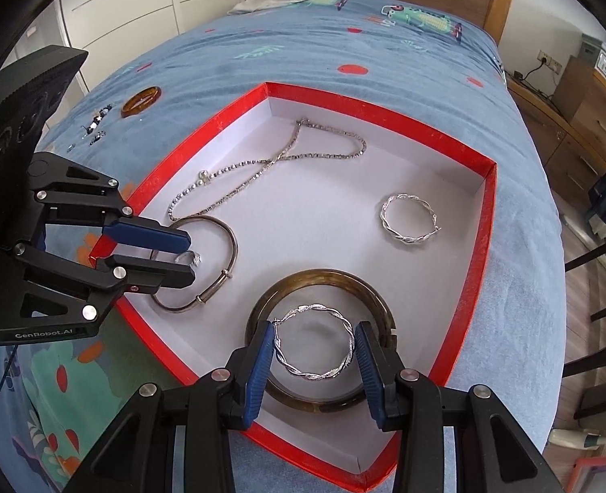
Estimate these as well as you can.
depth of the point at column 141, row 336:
4 in
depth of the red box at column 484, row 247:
4 in
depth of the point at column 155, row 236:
5 in
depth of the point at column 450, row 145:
6 in
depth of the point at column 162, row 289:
6 in
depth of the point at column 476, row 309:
5 in
